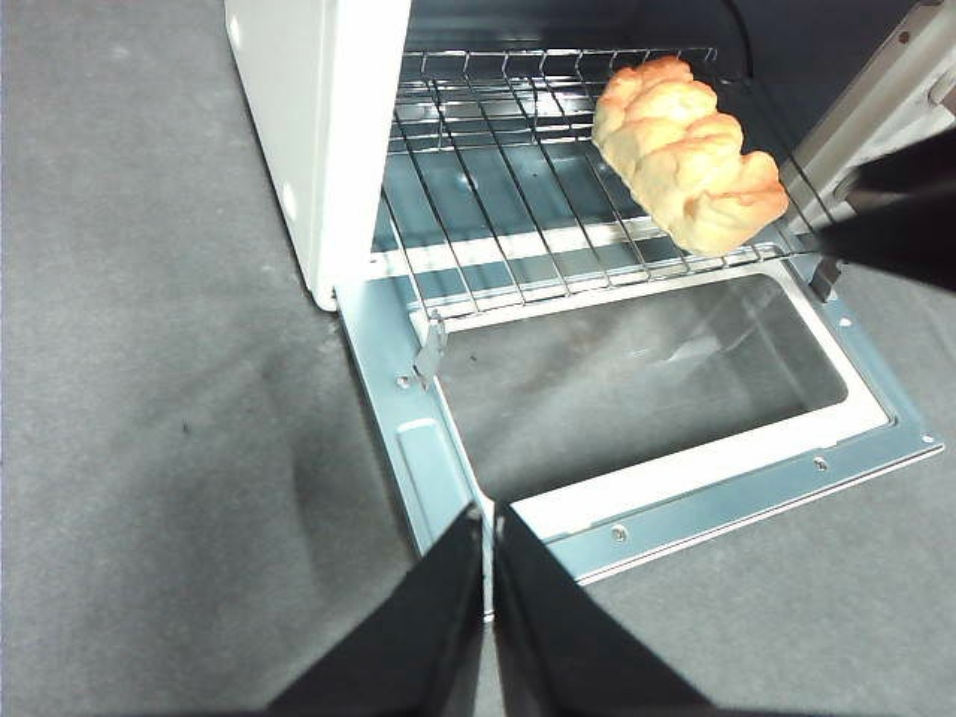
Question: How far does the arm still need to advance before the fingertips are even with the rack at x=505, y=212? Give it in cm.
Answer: That'd be 30.8cm.

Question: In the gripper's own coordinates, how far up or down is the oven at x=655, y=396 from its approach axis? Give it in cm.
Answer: Shift 8.6cm down.

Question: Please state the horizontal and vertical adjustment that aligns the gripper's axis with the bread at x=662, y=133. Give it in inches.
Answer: Go 3.5in to the right and 2.3in up.

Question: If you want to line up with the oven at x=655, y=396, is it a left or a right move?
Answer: Right, that's it.

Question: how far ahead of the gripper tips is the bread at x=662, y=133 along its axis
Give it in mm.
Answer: 258mm from the fingertips.

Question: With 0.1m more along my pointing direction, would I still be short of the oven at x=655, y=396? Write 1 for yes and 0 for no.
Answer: 1

